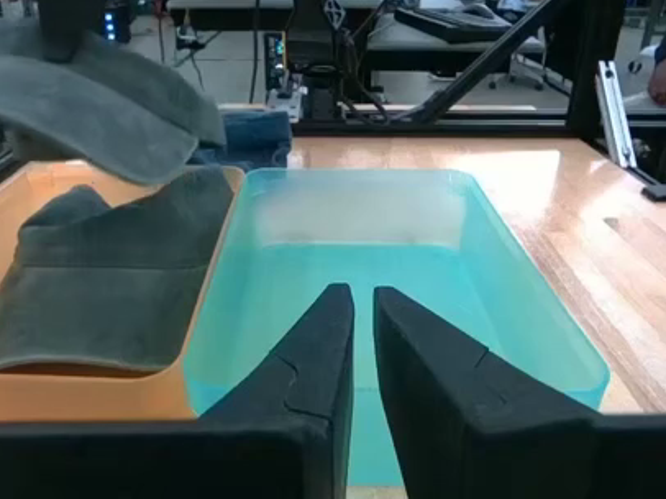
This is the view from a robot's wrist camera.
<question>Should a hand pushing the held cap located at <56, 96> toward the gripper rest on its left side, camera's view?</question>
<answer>Yes.</answer>
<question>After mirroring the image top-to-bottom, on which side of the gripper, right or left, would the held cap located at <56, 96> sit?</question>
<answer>Left.</answer>
